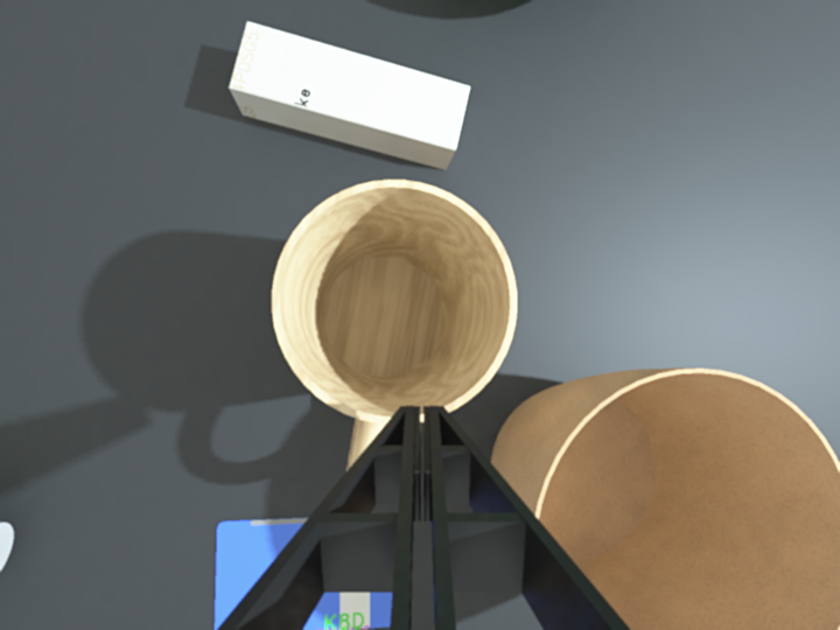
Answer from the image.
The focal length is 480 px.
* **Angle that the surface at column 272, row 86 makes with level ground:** 0°
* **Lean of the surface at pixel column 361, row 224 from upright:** 4°
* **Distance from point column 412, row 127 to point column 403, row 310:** 9 cm
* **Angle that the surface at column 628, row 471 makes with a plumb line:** 90°
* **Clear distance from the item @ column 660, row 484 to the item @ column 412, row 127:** 12 cm
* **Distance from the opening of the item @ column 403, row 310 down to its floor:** 9 cm
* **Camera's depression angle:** 82°
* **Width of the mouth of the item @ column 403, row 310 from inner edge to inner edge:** 7 cm
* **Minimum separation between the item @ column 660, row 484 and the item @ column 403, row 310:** 3 cm
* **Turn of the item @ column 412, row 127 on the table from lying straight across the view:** 13°
